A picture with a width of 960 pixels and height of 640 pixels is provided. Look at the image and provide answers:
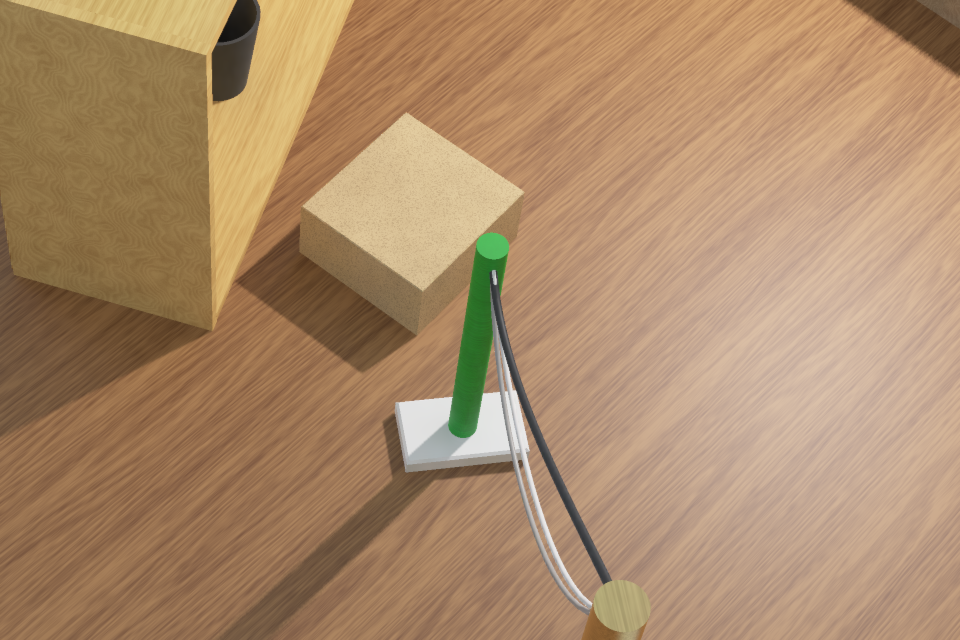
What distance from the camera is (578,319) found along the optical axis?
61.81 inches

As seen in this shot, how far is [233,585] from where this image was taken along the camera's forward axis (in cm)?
141.6

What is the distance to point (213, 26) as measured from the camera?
129.3 centimetres

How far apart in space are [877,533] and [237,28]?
639mm

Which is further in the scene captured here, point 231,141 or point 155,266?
point 231,141

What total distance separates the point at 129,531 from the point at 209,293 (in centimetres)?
18.4

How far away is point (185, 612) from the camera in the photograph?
55.16 inches

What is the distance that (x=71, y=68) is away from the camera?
1325 mm

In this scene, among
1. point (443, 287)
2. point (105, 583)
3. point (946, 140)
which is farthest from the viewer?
point (946, 140)

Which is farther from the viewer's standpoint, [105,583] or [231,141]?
[231,141]

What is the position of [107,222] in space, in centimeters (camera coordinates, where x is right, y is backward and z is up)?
(-26.5, -145.5, 6.9)

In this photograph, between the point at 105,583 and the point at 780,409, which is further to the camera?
the point at 780,409

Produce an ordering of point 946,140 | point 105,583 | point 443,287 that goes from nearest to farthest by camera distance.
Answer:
point 105,583 < point 443,287 < point 946,140

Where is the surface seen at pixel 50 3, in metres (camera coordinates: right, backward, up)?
(-0.271, -1.290, 0.200)

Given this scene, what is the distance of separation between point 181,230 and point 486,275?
249 millimetres

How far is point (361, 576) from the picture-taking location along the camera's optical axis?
1429 millimetres

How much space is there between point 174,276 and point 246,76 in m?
0.227

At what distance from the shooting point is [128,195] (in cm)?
142.2

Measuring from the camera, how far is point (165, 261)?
147.5 cm

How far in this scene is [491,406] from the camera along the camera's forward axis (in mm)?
1500

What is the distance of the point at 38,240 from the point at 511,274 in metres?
0.360

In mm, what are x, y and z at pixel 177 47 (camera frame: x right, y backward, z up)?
(-189, -1280, 170)

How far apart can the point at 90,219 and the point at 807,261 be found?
56.3 cm
